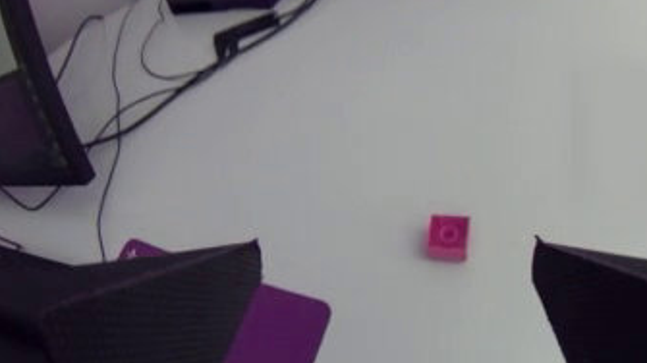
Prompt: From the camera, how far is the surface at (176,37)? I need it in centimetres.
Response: 70.6 cm

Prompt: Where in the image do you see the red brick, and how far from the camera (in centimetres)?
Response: (450,238), 33.2 cm

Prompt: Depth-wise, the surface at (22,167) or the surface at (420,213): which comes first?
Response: the surface at (420,213)

